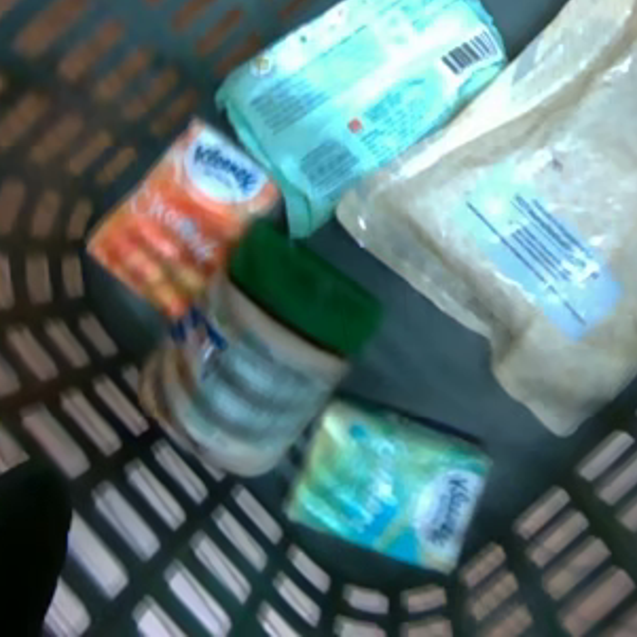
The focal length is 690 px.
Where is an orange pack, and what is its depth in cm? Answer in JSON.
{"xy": [161, 242], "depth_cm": 28.5}
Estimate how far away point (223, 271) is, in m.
0.26
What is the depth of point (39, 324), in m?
0.26
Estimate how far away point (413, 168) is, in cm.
29.5
